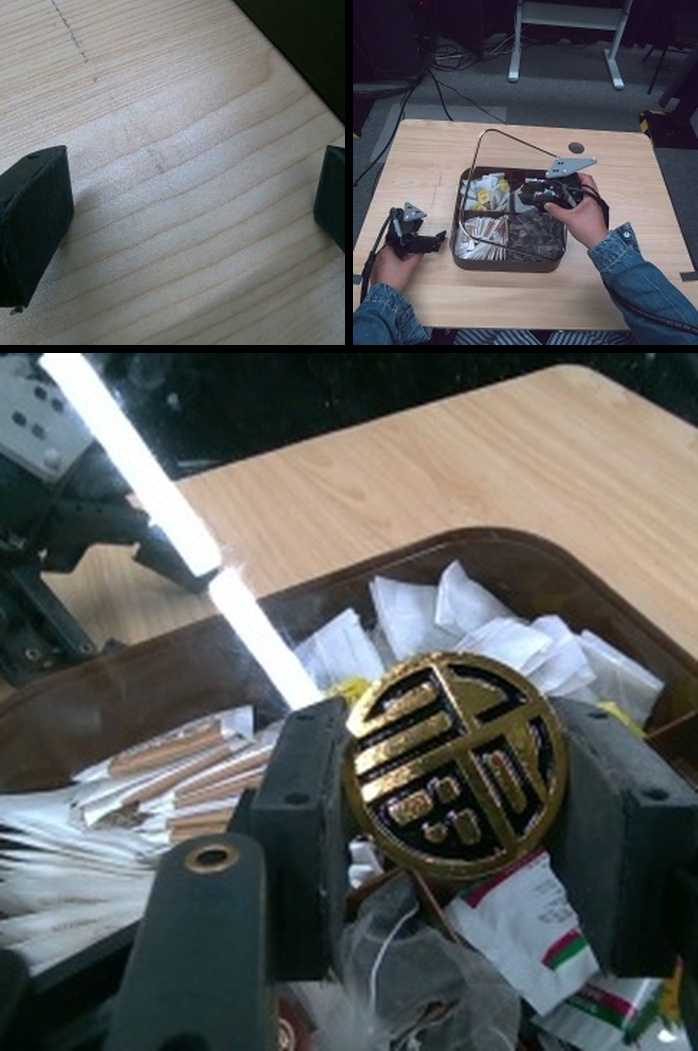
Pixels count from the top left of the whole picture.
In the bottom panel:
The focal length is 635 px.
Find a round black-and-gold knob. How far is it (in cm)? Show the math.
Position in the image: (455, 764)
Edges: (456, 654), (456, 878)
Span in the image = 878 - 654 = 224 px
Physical span ~ 3.3 cm
Distance = focal length * physical span / span in the image = 635 * 3.3 / 224 = 9.4 cm
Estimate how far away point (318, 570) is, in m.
0.370
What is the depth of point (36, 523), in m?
0.267
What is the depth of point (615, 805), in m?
0.074
